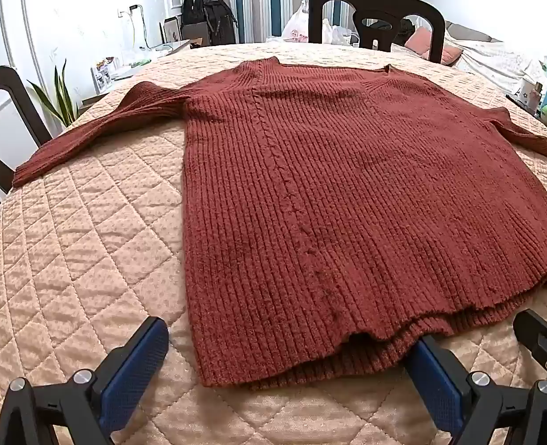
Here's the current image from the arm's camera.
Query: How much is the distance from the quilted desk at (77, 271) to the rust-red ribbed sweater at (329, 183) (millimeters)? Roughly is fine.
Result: 154 mm
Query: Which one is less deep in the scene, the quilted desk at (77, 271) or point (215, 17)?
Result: the quilted desk at (77, 271)
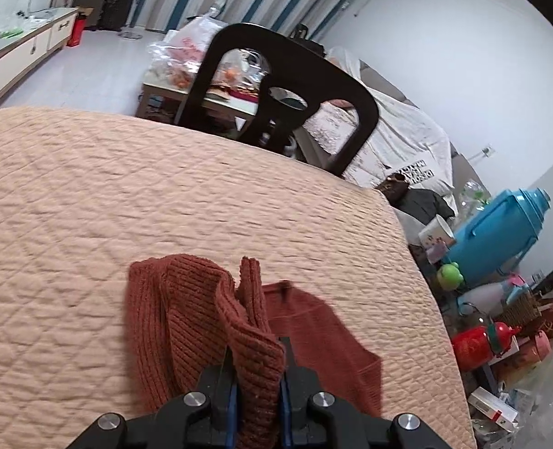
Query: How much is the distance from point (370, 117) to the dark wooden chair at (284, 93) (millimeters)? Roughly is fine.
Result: 193 mm
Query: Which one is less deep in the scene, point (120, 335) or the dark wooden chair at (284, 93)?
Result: point (120, 335)
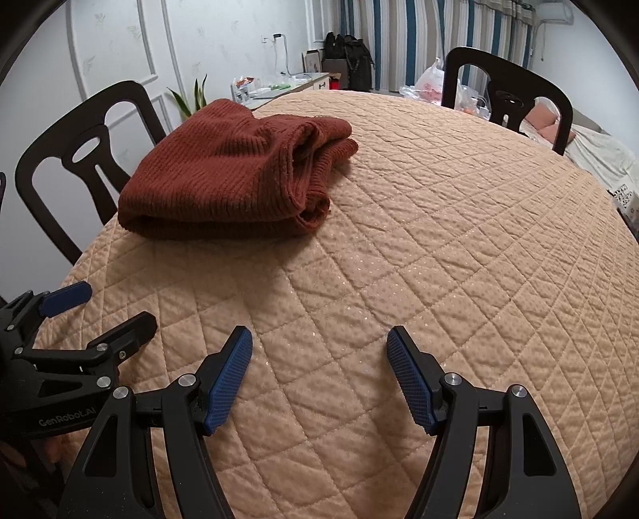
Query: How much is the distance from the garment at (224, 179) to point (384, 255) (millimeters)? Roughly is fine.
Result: 116 mm
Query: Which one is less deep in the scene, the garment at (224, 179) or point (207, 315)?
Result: point (207, 315)
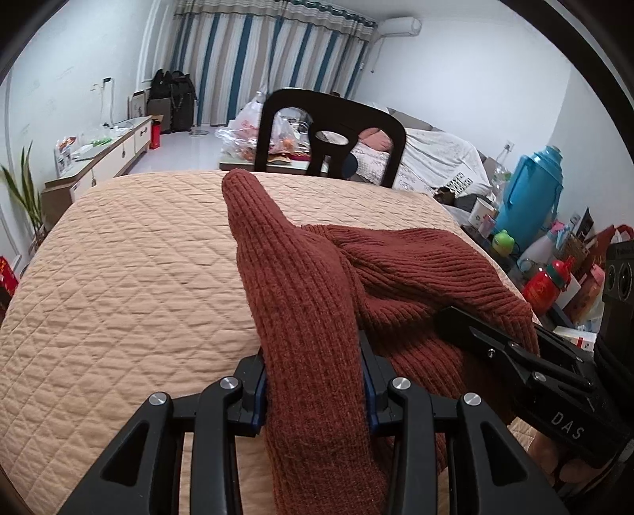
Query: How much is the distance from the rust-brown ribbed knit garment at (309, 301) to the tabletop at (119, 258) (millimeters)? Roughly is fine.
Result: 251 mm
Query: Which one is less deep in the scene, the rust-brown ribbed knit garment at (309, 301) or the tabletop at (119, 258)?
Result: the rust-brown ribbed knit garment
